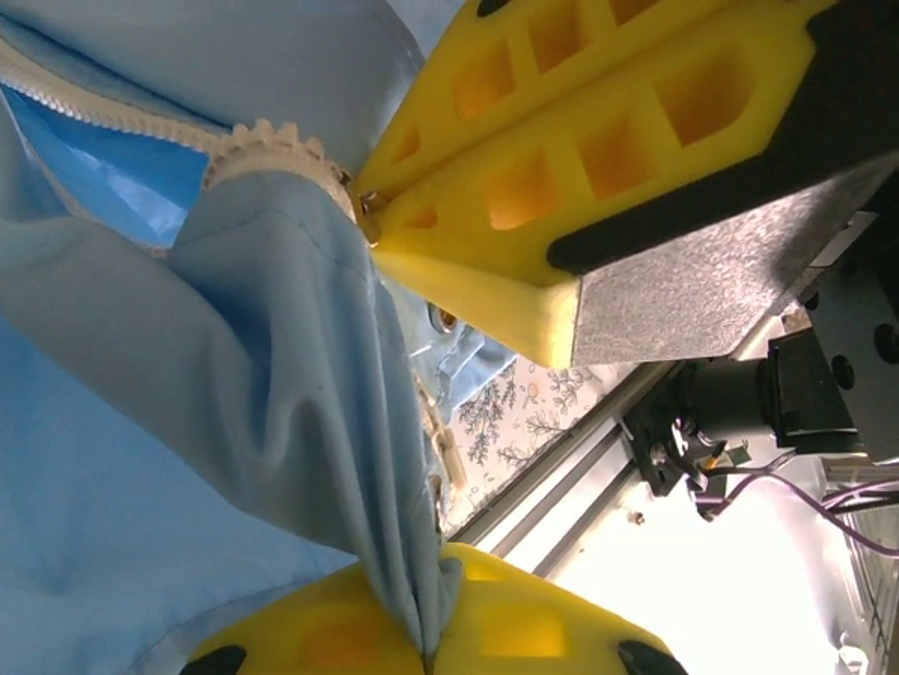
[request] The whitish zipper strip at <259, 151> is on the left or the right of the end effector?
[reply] I'd say left.
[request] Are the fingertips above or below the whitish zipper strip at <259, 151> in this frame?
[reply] The fingertips appear below the whitish zipper strip at <259, 151> in the frame.
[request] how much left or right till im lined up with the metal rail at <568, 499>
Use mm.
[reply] 90mm to the right or so.
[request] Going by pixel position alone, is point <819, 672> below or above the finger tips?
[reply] Point <819, 672> appears below the finger tips in the image.
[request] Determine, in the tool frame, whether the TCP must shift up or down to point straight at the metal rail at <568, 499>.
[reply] The gripper should go down.
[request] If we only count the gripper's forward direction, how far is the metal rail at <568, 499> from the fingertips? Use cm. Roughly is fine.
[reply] I'd say 23cm.
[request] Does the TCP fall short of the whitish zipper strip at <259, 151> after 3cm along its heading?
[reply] no
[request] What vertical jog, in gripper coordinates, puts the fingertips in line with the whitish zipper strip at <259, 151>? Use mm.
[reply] Move the gripper 63mm up.
